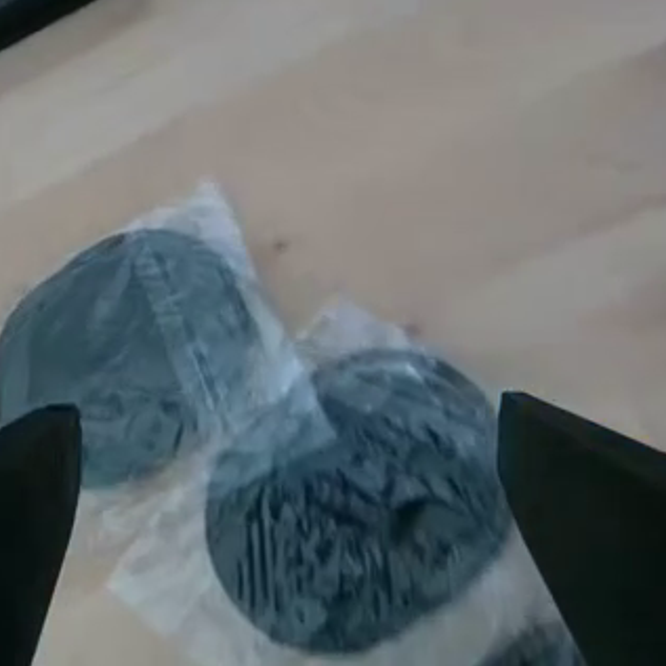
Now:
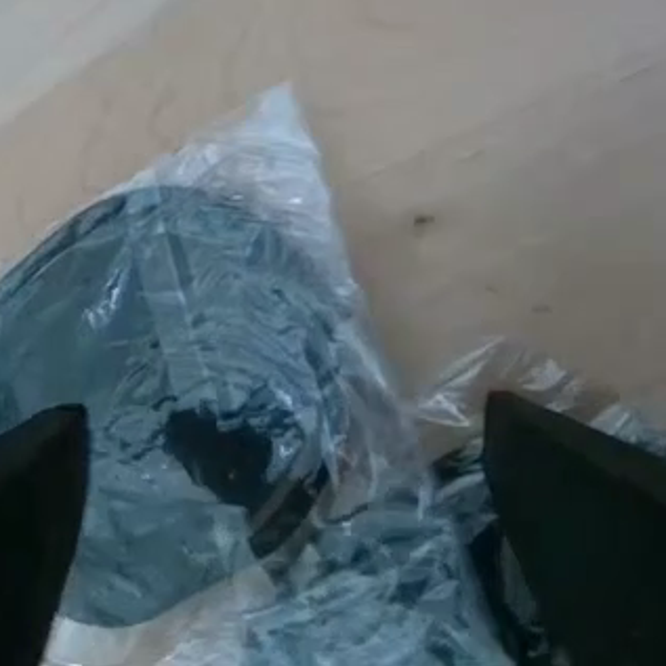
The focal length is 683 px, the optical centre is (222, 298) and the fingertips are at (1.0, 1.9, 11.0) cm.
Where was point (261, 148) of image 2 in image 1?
[200, 208]
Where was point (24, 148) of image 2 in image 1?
[53, 207]
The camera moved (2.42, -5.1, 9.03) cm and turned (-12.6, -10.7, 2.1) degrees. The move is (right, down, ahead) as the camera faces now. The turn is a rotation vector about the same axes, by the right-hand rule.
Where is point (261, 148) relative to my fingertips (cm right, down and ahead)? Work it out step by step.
Match in image 1: (200, 208)
Lens distortion: small
Corrected for the turn = (200, 208) rotated by (12.6, 10.7, -2.1) degrees = (325, 44)
Shift in y = 44 - 148 = -104 px
Pixels from centre = 44 - 298 = -254 px
Depth = (focal length * move down - pixels from centre * move ahead) / shift = (683 * (-5.1) - (-254) * 9.03) / (-104) = (-3483.3 - (-2293.62)) / (-104) = -1189.68 / (-104) = 11.4 cm
Right of the camera = (x - centre x) * depth / focal length = (261 - 222) * 11.4 / 683 = 0.7 cm
Down from the camera = (y - centre y) * depth / focal length = (148 - 298) * 11.4 / 683 = -2.5 cm
Offset = (right, down, depth) - fingertips = (0.7, -2.5, 11.4) - (1.0, 1.9, 11.0) = (-0.3, -4.4, 0.4) cm
Between the fingers? no
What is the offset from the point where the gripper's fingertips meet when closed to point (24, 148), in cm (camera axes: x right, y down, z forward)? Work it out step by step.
Match in image 1: (53, 207)
Lens distortion: small
Corrected for the turn = (53, 207) rotated by (12.6, 10.7, -2.1) degrees = (173, 56)
Shift in x = 173 - 24 = 149 px
Pixels from centre = 173 - 222 = -49 px
Depth = (focal length * move right - pixels from centre * move ahead) / shift = (683 * 2.42 - (-49) * 9.03) / 149 = (1652.86 - (-442.47)) / 149 = 2095.33 / 149 = 14.1 cm
Right of the camera = (x - centre x) * depth / focal length = (24 - 222) * 14.1 / 683 = -4.1 cm
Down from the camera = (y - centre y) * depth / focal length = (148 - 298) * 14.1 / 683 = -3.1 cm
Offset = (right, down, depth) - fingertips = (-4.1, -3.1, 14.1) - (1.0, 1.9, 11.0) = (-5.1, -5.0, 3.1) cm
Between the fingers? no
